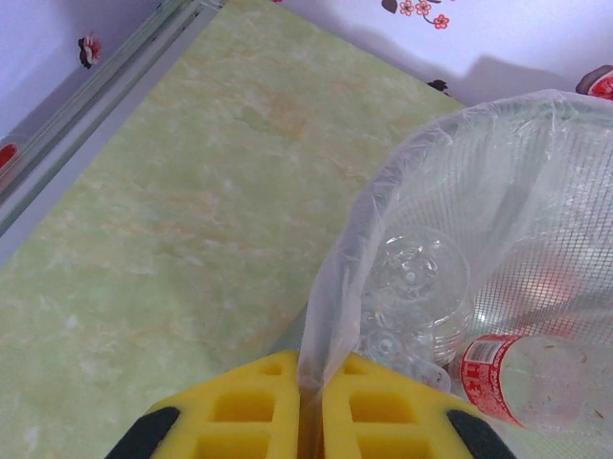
Give the depth of the point at (250, 186) relative to the camera. A rough figure will do. approximately 42 cm
I want to know how far the point at (186, 40) is from the camera. A rough figure will do. approximately 49 cm
Say the depth of the point at (245, 21). A rough figure will do. approximately 52 cm
How far does the point at (268, 345) lie from the point of view of this shot? A rough figure will do. approximately 36 cm
depth from camera for the point at (27, 15)
A rough figure will do. approximately 35 cm
Estimate the true distance between the point at (27, 15) and the point at (186, 40). A rough figure will do. approximately 18 cm
Tell me how far it is between the point at (250, 186) and the point at (193, 399). A rough figure will do. approximately 36 cm
